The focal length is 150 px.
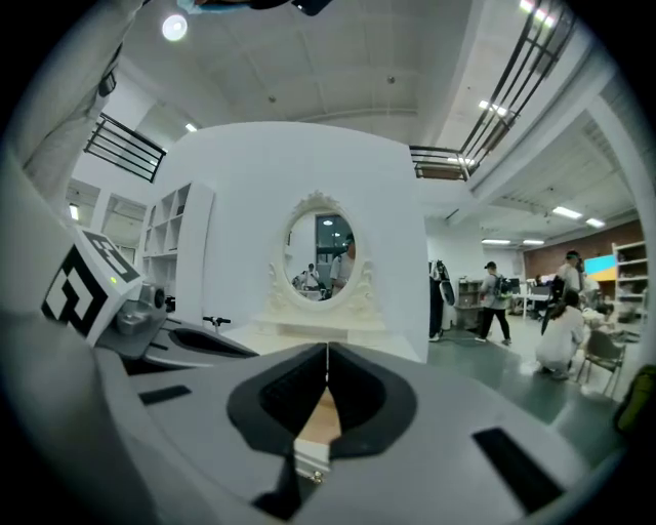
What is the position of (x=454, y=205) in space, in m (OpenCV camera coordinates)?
(2.103, -1.002, 2.117)

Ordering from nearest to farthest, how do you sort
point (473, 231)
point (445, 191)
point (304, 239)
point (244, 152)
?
1. point (304, 239)
2. point (244, 152)
3. point (445, 191)
4. point (473, 231)

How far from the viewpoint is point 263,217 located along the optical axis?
995 millimetres

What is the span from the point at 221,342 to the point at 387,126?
17.355 ft

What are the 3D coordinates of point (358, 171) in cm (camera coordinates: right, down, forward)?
(17.8, -59.7, 89.9)

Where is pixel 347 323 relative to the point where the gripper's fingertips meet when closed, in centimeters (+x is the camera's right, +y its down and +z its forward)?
(9.4, 24.2, 63.7)

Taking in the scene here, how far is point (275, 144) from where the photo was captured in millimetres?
1050

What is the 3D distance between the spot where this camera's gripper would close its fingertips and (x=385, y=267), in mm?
776

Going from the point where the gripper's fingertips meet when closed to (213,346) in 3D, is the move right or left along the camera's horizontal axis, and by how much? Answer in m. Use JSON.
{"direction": "left", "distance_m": 0.113}

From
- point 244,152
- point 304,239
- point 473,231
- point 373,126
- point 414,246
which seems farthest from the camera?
point 373,126

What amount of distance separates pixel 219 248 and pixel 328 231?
86.2 centimetres

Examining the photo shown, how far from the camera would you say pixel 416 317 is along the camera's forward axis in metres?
0.763

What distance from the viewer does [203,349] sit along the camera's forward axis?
12.0 cm

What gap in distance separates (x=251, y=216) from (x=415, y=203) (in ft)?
3.602

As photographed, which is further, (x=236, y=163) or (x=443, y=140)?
(x=443, y=140)

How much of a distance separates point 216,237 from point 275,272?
0.647 metres

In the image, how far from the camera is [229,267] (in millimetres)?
1014

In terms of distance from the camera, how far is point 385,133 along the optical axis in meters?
3.545

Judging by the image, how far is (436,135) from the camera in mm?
2875

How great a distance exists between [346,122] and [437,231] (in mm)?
3728

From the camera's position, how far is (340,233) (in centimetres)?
88.7

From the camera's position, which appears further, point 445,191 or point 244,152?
point 445,191

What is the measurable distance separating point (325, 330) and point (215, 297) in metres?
0.884

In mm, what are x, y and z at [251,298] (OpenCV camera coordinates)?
(-527, 229, 956)

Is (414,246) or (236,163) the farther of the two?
(236,163)

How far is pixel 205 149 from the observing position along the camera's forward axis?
1247 millimetres

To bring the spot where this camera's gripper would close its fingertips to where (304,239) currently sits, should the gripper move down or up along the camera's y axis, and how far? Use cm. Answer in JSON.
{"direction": "up", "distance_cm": 20.6}
